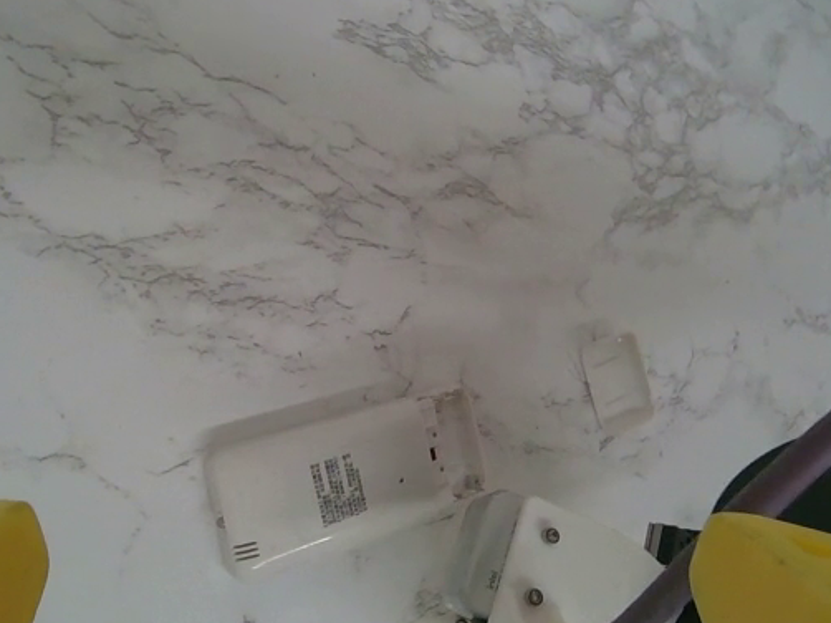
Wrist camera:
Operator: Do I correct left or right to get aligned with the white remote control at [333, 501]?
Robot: left
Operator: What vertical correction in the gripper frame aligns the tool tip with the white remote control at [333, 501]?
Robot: down 11.2cm
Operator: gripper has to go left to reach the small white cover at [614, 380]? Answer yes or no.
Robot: no
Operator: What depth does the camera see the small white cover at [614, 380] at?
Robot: 37.7cm
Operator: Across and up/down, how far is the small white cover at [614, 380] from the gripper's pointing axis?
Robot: right 14.1cm, down 13.3cm
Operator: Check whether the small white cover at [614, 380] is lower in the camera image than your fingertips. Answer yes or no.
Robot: no
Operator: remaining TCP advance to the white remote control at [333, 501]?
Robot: 12.6cm
